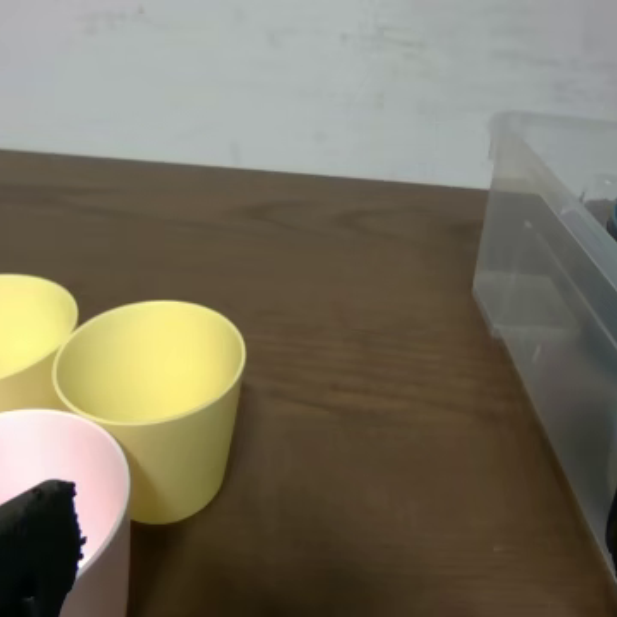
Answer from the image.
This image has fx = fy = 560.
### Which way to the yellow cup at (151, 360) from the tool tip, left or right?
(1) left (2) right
1

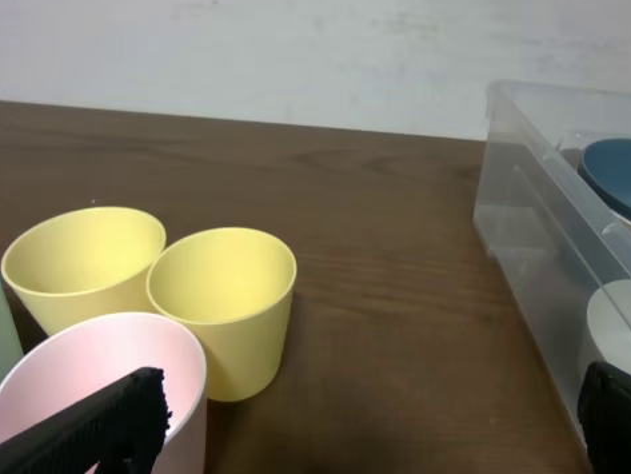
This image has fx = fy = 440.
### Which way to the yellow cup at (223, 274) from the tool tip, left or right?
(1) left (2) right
1

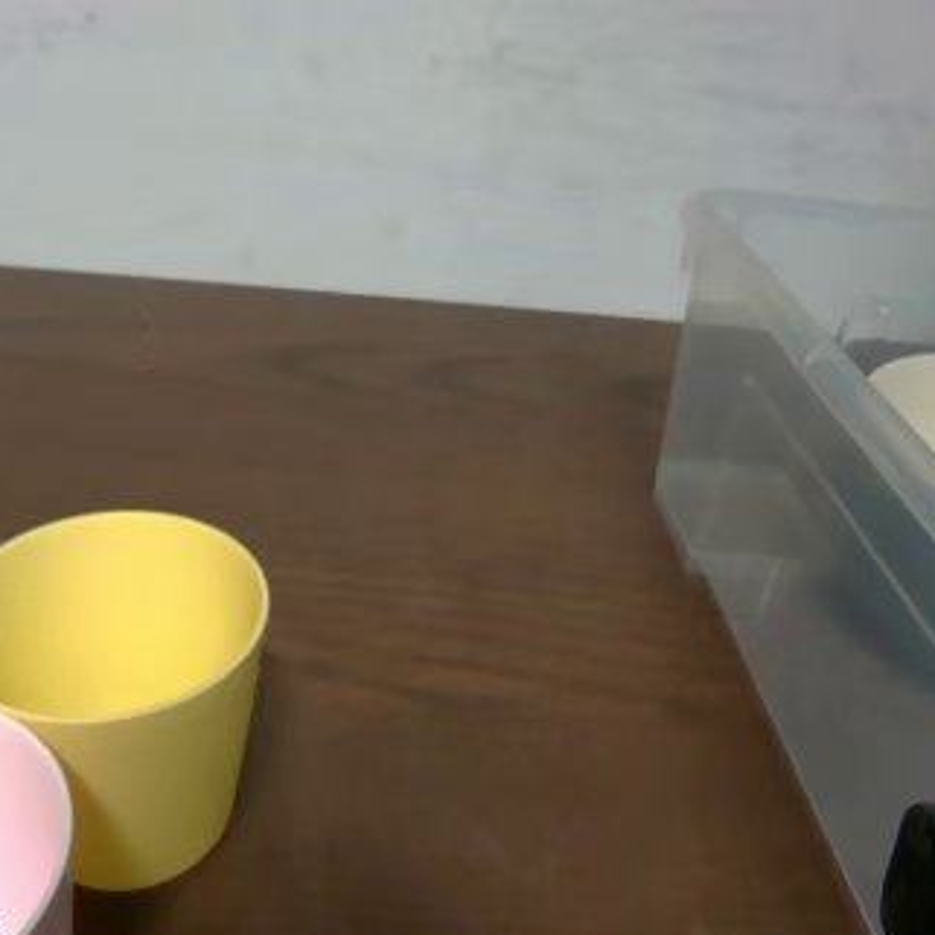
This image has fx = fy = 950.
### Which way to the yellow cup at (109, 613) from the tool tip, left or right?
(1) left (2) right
1

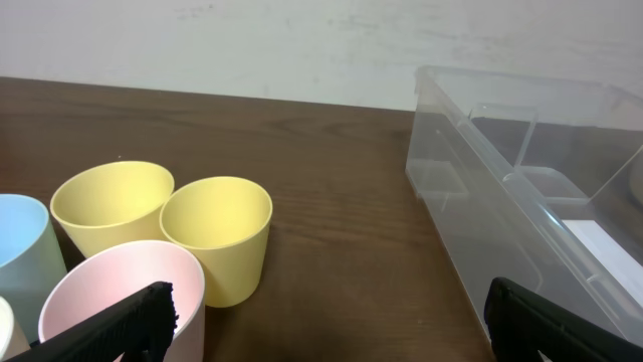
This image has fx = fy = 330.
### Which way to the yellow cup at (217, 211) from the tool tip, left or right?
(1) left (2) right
1

